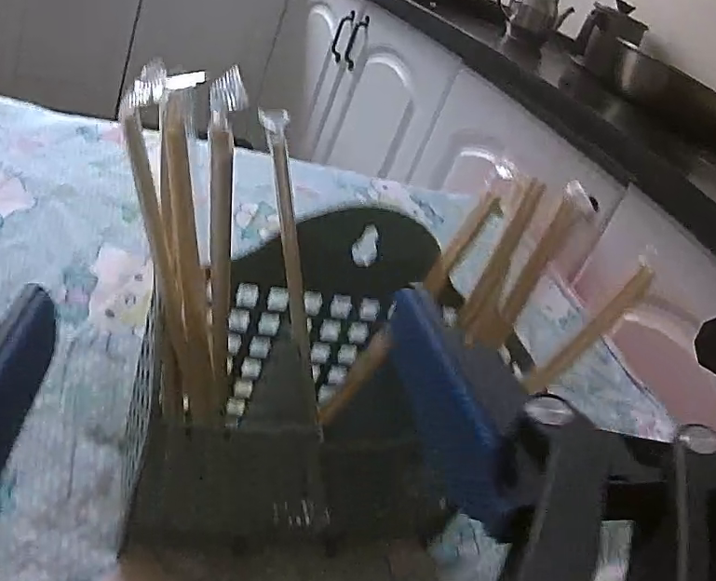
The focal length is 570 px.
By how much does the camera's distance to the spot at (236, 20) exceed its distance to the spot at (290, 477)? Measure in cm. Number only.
123.7
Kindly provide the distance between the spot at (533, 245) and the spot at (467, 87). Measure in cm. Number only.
66.9
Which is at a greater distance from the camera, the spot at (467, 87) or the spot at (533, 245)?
spot at (467, 87)
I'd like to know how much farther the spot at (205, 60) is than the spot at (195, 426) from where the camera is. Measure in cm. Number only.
132.2
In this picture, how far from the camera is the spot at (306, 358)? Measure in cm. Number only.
24.5
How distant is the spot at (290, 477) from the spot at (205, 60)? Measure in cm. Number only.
153.4
